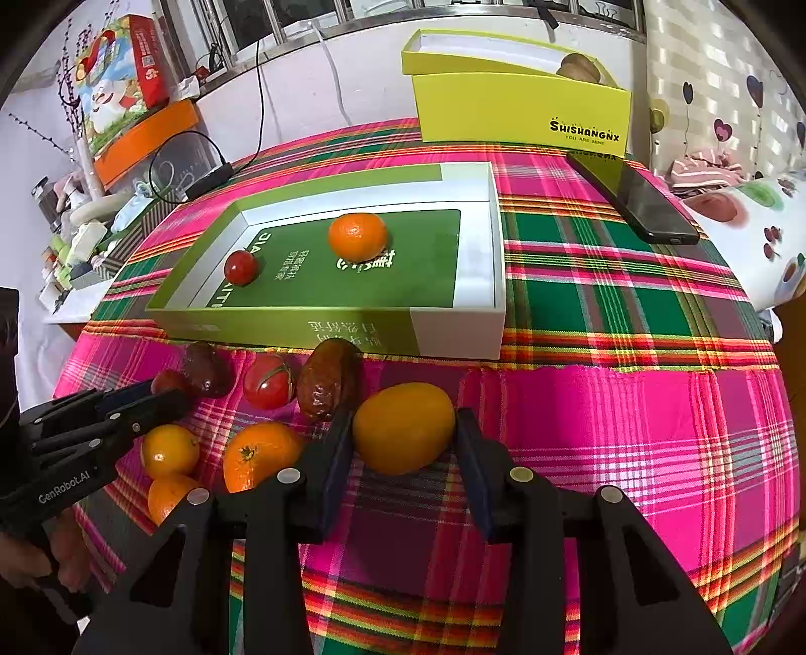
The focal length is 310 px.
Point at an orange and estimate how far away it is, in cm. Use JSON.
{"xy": [356, 237], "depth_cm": 18.1}
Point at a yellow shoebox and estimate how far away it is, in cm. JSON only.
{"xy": [479, 85], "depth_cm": 26.1}
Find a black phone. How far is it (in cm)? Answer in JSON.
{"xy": [645, 208], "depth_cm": 18.5}
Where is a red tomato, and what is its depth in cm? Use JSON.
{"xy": [267, 381], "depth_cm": 13.6}
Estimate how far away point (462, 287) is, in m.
0.173
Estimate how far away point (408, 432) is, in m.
0.100
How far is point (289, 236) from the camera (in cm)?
24.6
